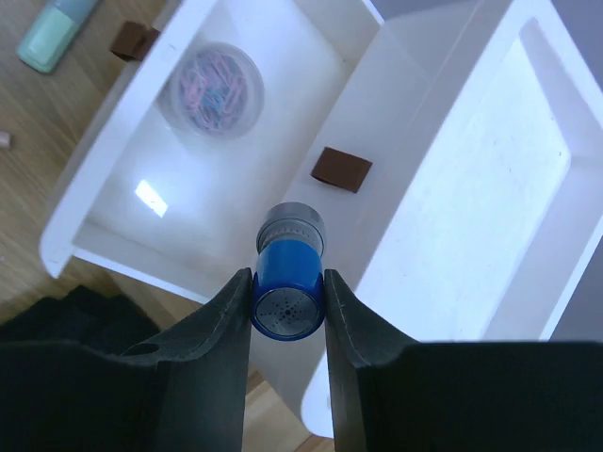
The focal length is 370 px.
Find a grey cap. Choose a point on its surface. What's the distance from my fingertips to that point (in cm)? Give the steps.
Where the fingertips would meet: at (288, 277), depth ~ 14.9 cm
Grey cap: at (292, 220), depth ~ 15.9 cm
Ahead = object depth - fingertip depth = 15.9 - 14.9 = 1.0 cm
Right of the fingertips ~ 0.1 cm
Down from the fingertips ~ -2.3 cm
Distance = sqrt(ahead**2 + right**2 + down**2) = sqrt(1.0**2 + 0.1**2 + (-2.3)**2) = 2.5 cm
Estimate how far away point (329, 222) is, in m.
0.22
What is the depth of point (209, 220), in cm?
31.4
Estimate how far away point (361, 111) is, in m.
0.24
